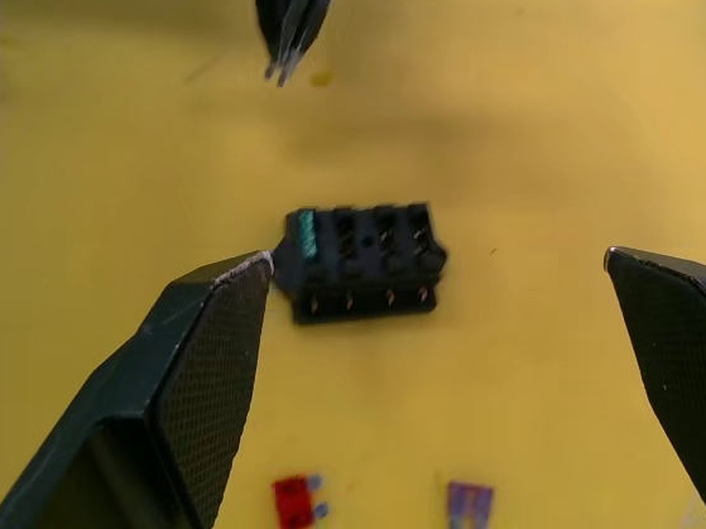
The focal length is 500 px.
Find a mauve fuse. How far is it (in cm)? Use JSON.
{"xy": [469, 504], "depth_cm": 19.3}
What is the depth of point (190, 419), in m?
0.065
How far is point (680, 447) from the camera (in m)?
0.078
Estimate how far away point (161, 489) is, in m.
0.062
